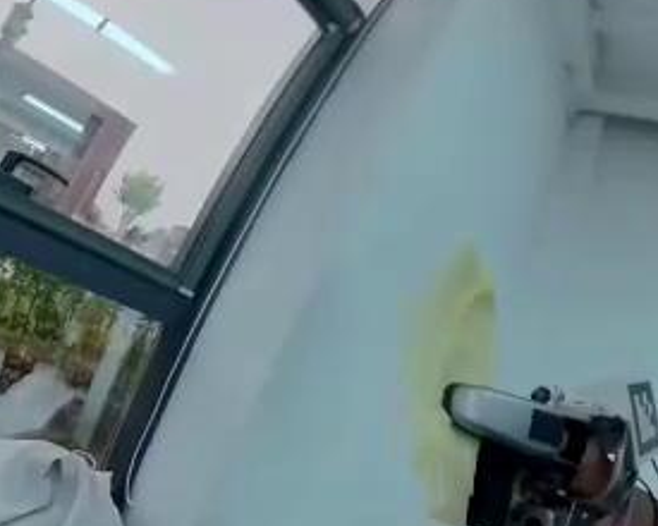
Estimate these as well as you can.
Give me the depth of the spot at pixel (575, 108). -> Maybe 163.5 cm.
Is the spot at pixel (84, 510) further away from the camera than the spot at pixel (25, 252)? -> nope
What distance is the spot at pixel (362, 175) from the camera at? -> It's roughly 67.0 cm from the lens.
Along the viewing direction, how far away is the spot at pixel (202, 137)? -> It's about 74.4 cm away.
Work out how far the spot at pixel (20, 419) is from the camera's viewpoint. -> Looks like 61.1 cm.
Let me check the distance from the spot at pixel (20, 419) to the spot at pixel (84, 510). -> Looks like 40.6 cm.
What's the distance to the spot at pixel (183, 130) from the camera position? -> It's about 71.2 cm away.
